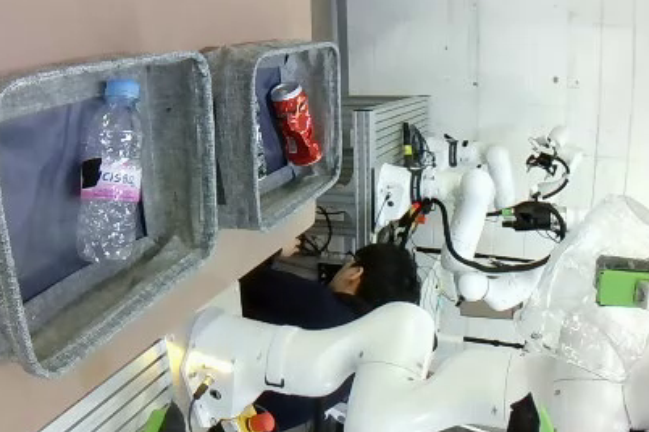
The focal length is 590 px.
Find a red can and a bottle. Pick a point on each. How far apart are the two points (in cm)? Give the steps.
Red can: at (288, 95), depth ~ 82.8 cm
Bottle: at (112, 171), depth ~ 49.5 cm
Difference across the image ~ 21.6 cm
Depth difference = 82.8 - 49.5 = 33.3 cm
Distance = sqrt(difference across the image**2 + depth difference**2) = sqrt(21.6**2 + 33.3**2) = 39.7 cm
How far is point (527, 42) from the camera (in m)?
3.12
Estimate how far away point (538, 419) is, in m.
0.13
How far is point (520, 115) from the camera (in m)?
3.28
